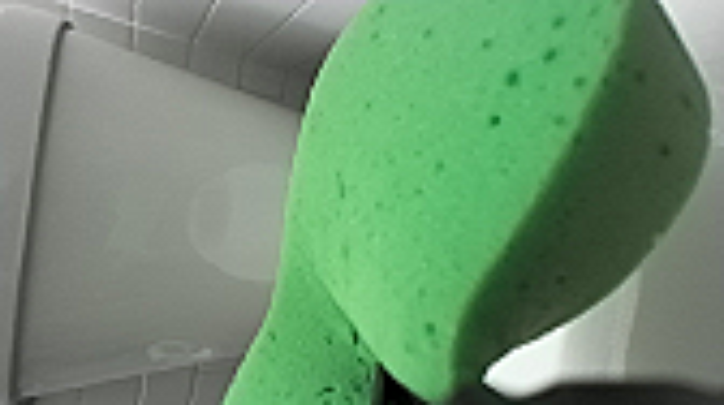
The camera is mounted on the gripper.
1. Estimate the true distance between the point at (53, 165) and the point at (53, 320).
16.4 centimeters.
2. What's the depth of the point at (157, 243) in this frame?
43.1 centimeters.
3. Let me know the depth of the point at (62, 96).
38.3 centimeters.
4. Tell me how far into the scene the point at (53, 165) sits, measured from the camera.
38.1 centimeters.
